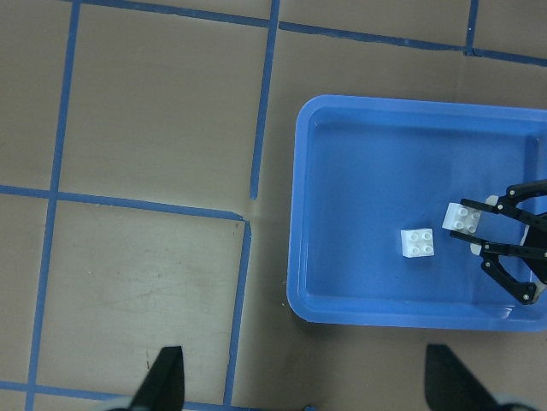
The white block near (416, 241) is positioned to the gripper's right.
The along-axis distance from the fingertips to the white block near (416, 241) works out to 31.4 cm.
